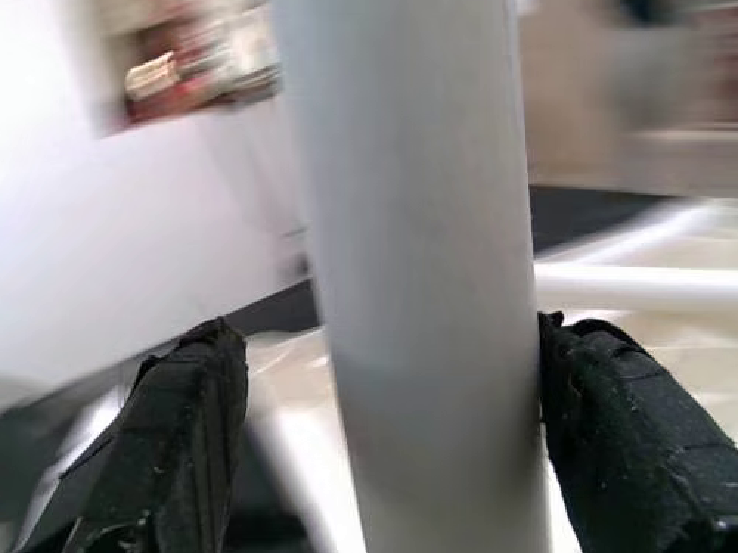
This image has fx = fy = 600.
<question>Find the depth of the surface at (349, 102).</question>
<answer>Looks like 76mm.</answer>
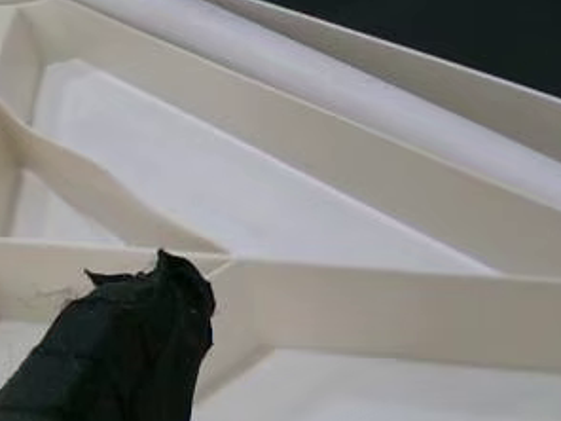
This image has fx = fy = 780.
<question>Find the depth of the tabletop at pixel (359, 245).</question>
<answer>Looks like 243mm.</answer>
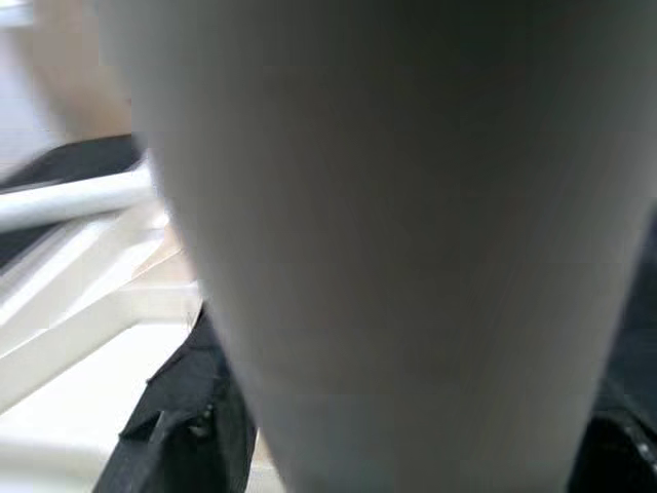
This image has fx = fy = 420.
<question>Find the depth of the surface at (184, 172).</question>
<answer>Looks like 53mm.</answer>
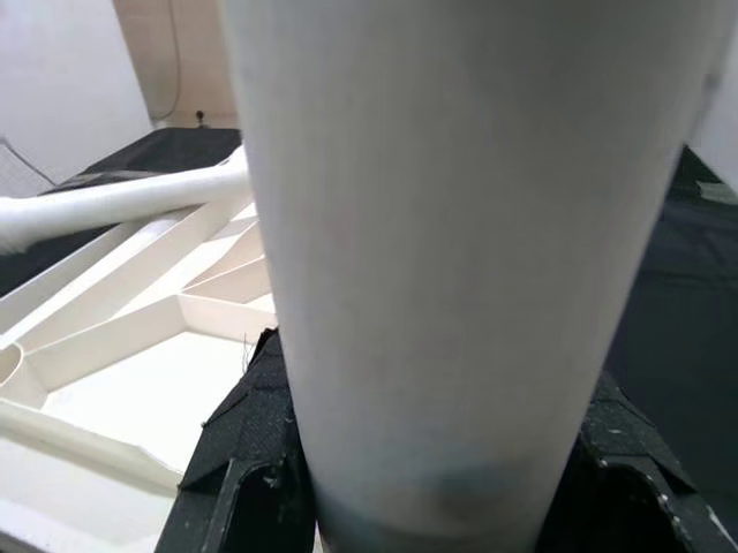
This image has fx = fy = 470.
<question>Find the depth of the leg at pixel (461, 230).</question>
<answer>Looks like 44mm.</answer>
